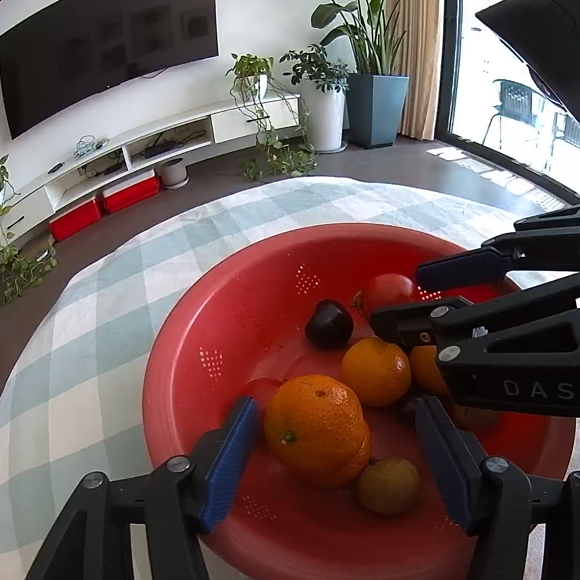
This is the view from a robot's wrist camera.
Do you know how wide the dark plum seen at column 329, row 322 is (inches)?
Something like 1.1 in.
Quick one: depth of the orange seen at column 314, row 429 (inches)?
The orange seen at column 314, row 429 sits about 4.2 in away.
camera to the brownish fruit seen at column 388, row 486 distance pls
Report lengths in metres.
Roughly 0.121 m from the viewpoint.
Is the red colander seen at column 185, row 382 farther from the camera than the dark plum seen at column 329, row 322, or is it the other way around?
The dark plum is the more distant one.
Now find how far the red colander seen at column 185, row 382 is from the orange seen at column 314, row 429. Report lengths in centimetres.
Roughly 6.8 cm.
